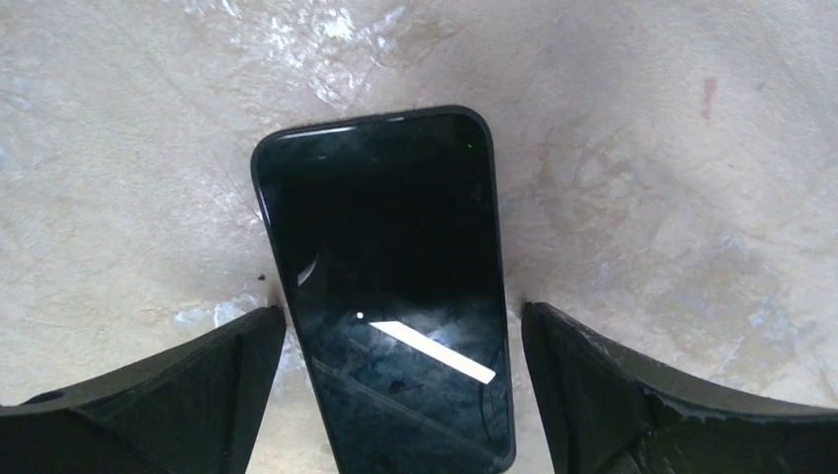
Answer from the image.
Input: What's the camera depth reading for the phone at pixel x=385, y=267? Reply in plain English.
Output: Roughly 13.9 cm.
